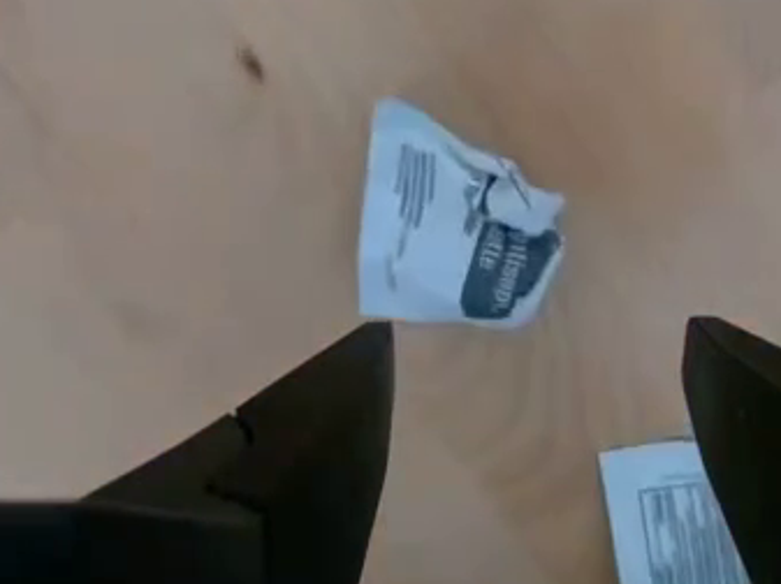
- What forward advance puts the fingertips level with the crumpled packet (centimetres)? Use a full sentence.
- Along where the gripper points, the separation between its tips and the crumpled packet is 4.9 cm.
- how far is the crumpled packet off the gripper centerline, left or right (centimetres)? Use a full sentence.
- The off-center distance of the crumpled packet from the gripper centerline is 1.0 cm to the left.
